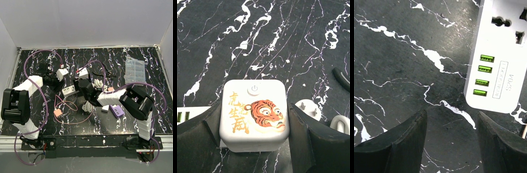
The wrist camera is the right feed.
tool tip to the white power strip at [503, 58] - 7 cm.
